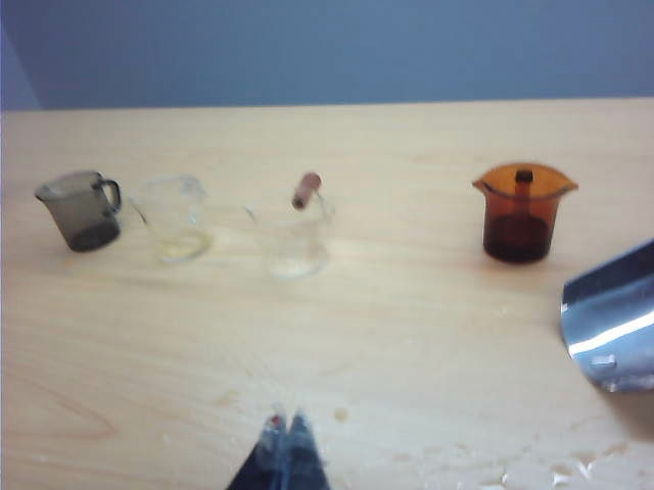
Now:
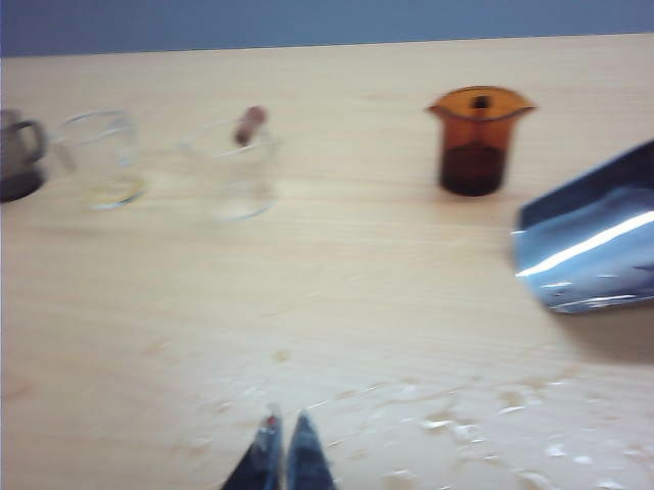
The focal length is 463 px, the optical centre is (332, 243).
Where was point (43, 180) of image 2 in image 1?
[119, 230]
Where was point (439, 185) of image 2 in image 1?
[486, 252]
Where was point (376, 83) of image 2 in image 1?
[423, 147]
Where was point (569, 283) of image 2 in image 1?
[616, 358]
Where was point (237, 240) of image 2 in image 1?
[296, 298]
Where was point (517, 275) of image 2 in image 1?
[566, 349]
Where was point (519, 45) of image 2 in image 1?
[562, 112]
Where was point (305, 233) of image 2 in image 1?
[359, 294]
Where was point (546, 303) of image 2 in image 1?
[595, 380]
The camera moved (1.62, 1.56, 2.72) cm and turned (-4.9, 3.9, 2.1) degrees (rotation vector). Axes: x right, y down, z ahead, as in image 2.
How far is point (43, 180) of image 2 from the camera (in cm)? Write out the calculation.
In image 1: (119, 230)
Lens distortion: small
Corrected for the turn = (119, 230) rotated by (4.9, -3.9, -2.1) degrees = (77, 198)
Parallax in x = 77 - 43 = 34 px
Pixels from centre = 77 - 332 = -255 px
Depth = (focal length × move right - pixels from centre × move ahead) / parallax = (463 × 1.62 - (-255) × 2.72) / 34 = (750.06 - (-693.6)) / 34 = 1443.66 / 34 = 42.5 cm
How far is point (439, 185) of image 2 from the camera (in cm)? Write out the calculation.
In image 1: (486, 252)
Lens distortion: small
Corrected for the turn = (486, 252) rotated by (4.9, -3.9, -2.1) degrees = (452, 208)
Parallax in y = 208 - 185 = 23 px
Pixels from centre = 208 - 243 = -35 px
Depth = (focal length × move down - pixels from centre × move ahead) / parallax = (463 × 1.56 - (-35) × 2.72) / 23 = (722.28 - (-95.2)) / 23 = 817.48 / 23 = 35.5 cm
